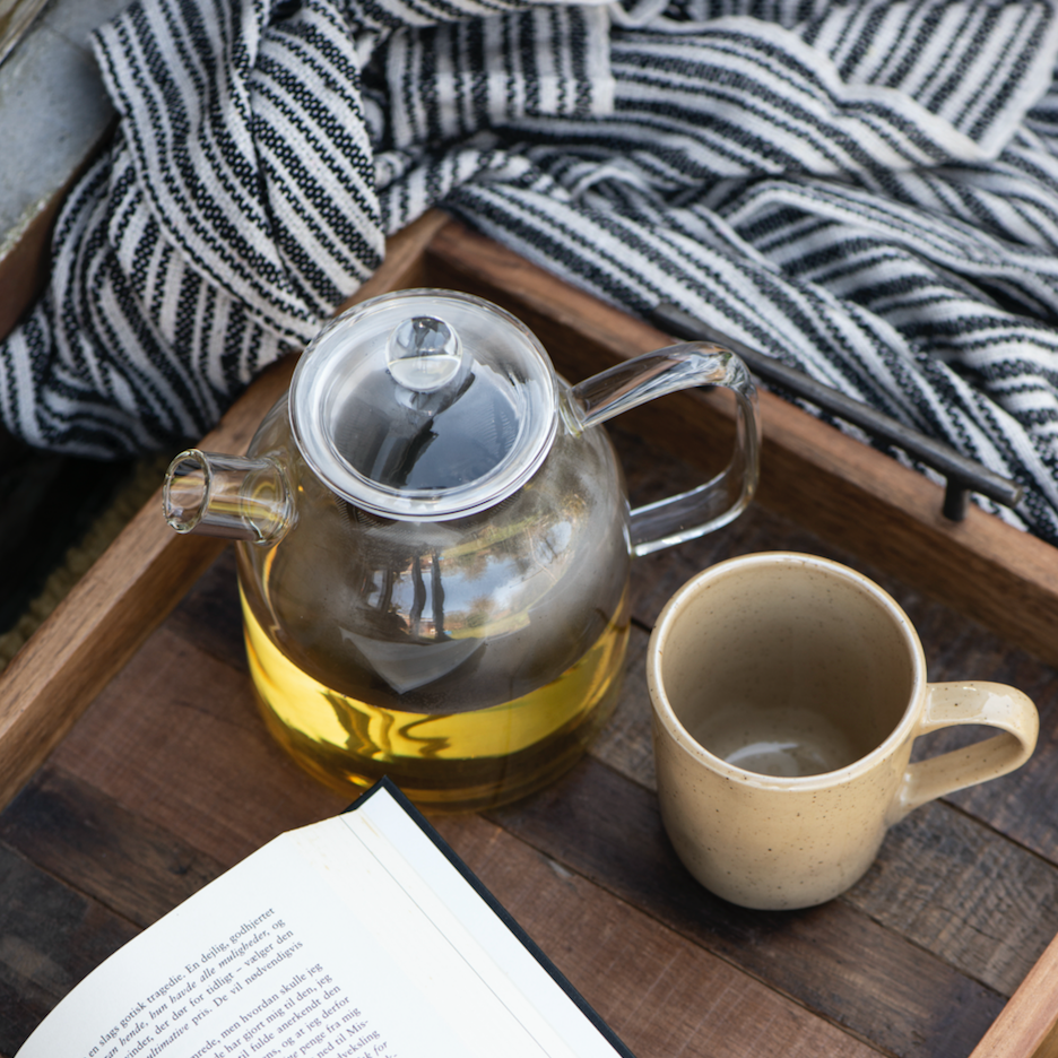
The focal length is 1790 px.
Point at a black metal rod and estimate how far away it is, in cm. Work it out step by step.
Pixel: (855, 412)
Endpoints: (658, 306), (1014, 503)
Apparent size = sqrt((1014 - 658)^2 + (503 - 306)^2) = 407 px
Physical size ≈ 14.6 cm
Depth = focal length * physical size / apparent size = 1790 * 14.6 / 407 = 64.2 cm
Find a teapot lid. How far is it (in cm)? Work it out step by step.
Pixel: (425, 405)
Endpoints: (289, 407), (554, 400)
Apparent size = sqrt((554 - 289)^2 + (407 - 400)^2) = 265 px
Physical size ≈ 8.0 cm
Depth = focal length * physical size / apparent size = 1790 * 8.0 / 265 = 54.0 cm
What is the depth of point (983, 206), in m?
0.725
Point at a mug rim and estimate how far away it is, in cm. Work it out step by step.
Pixel: (757, 777)
Endpoints: (647, 657), (922, 691)
Apparent size = sqrt((922 - 647)^2 + (691 - 657)^2) = 277 px
Physical size ≈ 8.6 cm
Depth = focal length * physical size / apparent size = 1790 * 8.6 / 277 = 55.6 cm
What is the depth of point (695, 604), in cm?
57.5
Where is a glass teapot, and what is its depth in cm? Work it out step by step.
Pixel: (444, 543)
Endpoints: (300, 760), (684, 344)
Apparent size = sqrt((684 - 300)^2 + (760 - 344)^2) = 566 px
Physical size ≈ 17.8 cm
Depth = focal length * physical size / apparent size = 1790 * 17.8 / 566 = 56.3 cm
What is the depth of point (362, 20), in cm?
68.3
